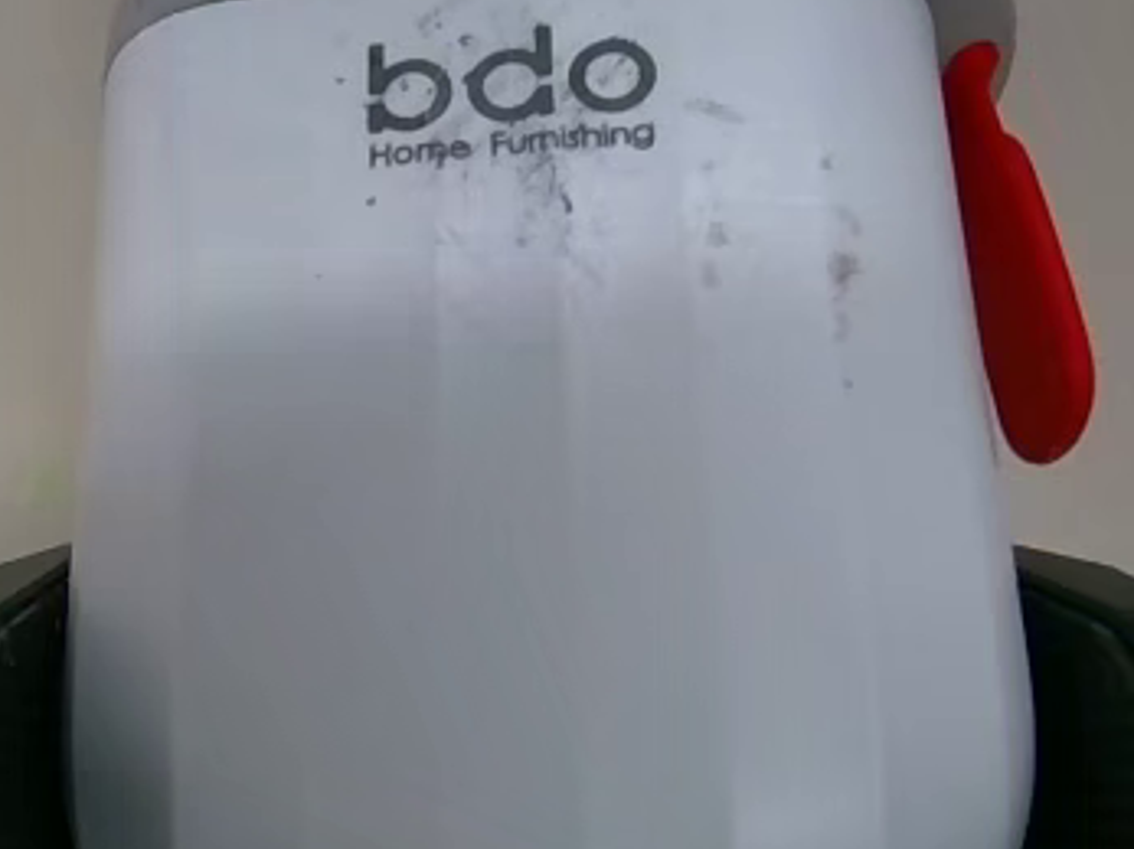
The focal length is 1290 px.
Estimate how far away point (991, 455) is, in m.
0.082
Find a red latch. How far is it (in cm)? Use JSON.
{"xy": [1037, 344], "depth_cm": 9.8}
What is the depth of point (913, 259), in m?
0.081
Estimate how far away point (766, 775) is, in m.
0.070
